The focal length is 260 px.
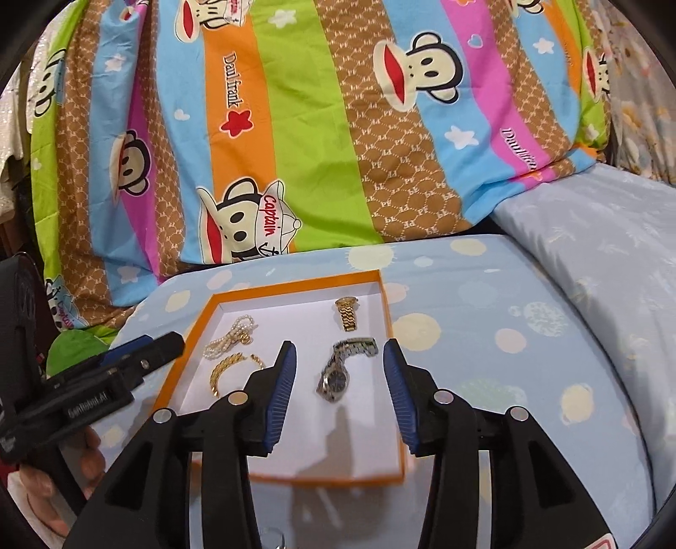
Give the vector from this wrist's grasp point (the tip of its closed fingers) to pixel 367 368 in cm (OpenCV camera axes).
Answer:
(2.2, 3.4, 8.3)

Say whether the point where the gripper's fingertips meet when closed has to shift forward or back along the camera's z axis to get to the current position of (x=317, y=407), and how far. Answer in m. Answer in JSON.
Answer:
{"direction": "forward", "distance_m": 0.061}

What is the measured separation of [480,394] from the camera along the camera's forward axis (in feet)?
0.54

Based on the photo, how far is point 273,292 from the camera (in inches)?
11.61

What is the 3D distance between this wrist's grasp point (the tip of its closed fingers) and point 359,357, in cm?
9.9

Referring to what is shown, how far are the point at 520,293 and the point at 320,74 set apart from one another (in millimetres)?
515

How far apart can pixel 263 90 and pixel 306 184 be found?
0.805 ft

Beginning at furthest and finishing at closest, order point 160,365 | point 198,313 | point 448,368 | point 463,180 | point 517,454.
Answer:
1. point 463,180
2. point 198,313
3. point 448,368
4. point 160,365
5. point 517,454

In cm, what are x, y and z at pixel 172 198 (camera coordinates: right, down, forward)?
(-39.6, -20.4, 50.5)

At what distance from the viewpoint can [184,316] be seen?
32.8cm

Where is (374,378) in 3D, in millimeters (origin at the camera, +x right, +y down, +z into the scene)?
(29, 76, 202)

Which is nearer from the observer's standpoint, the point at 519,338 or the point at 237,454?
the point at 237,454

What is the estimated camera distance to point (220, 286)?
1.229 feet

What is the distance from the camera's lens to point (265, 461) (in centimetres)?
15.8

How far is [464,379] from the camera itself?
0.18 metres

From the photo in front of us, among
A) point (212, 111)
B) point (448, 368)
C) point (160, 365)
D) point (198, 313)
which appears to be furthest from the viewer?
point (212, 111)

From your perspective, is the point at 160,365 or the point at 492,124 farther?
the point at 492,124

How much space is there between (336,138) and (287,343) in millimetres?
416

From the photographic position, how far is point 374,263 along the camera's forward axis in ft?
1.10

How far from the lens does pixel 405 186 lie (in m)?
0.41

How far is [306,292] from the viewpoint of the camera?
29.1 centimetres

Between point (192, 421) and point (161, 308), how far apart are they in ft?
1.27

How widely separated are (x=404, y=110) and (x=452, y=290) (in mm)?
369

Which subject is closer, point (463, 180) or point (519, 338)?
point (519, 338)

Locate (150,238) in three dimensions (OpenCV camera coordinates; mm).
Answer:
(-470, -112, 519)

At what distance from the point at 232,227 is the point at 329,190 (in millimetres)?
185

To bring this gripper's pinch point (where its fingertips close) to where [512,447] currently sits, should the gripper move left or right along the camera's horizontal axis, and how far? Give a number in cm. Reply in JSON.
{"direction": "right", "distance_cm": 4.8}
